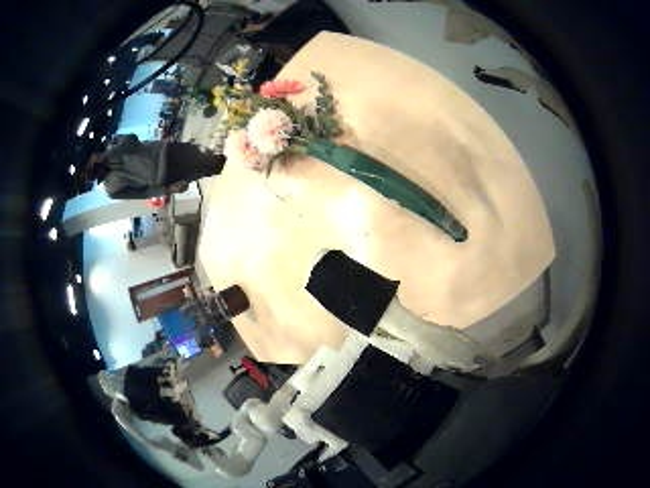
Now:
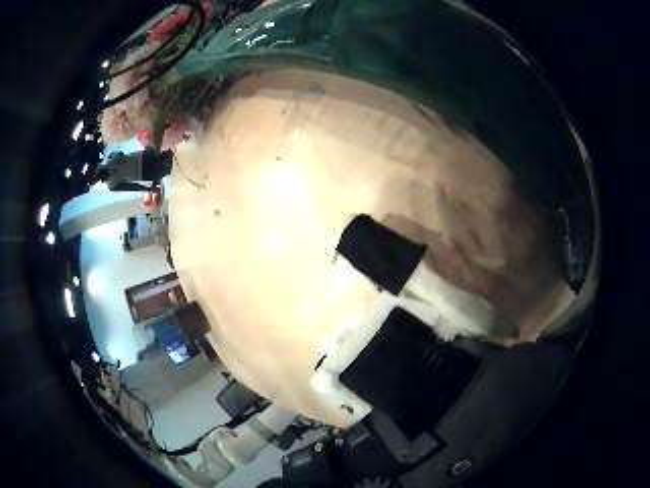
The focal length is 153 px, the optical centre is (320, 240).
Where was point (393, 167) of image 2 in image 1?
[383, 207]
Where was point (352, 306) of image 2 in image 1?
[371, 250]
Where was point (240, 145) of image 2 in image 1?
[322, 187]
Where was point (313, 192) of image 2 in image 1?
[359, 212]
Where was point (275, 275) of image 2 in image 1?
[339, 243]
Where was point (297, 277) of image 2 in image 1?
[350, 242]
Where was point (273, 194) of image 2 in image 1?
[342, 211]
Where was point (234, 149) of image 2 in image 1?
[317, 187]
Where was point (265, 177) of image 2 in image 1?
[338, 204]
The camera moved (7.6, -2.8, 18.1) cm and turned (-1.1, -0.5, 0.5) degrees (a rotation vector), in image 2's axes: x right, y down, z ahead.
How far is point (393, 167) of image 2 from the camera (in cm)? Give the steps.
In image 1: (383, 207)
Lens distortion: too large to triangulate
Estimated depth: about 6.0 cm
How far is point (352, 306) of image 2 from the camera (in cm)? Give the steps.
In image 1: (371, 250)
Lens distortion: small
With the camera's turn undone = (371, 250) rotated by (1.1, 0.5, -0.5) degrees = (373, 247)
Parallax in y = 247 - 306 = -59 px
Pixels from centre = 247 - 240 = 7 px
Depth = (focal length * move down - pixels from centre * move ahead) / parallax = (153 * (-2.8) - 7 * 18.1) / (-59) = (-428.4 - 126.7) / (-59) = -555.1 / (-59) = 9.4 cm
